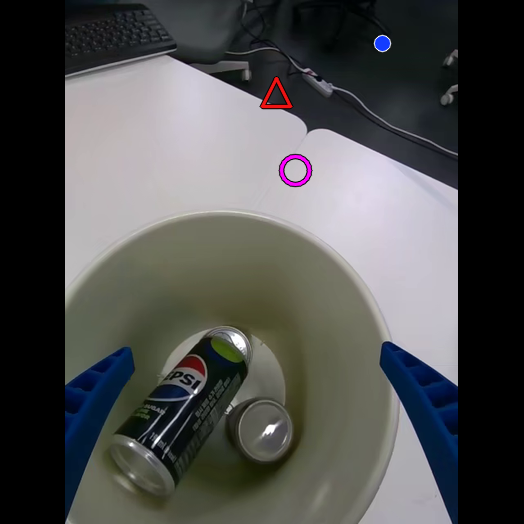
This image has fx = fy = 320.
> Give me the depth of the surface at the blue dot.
218.1 cm.
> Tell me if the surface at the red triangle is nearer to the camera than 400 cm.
Yes.
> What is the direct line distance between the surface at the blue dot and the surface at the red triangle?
93.1 cm.
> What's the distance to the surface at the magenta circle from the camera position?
55.1 cm.
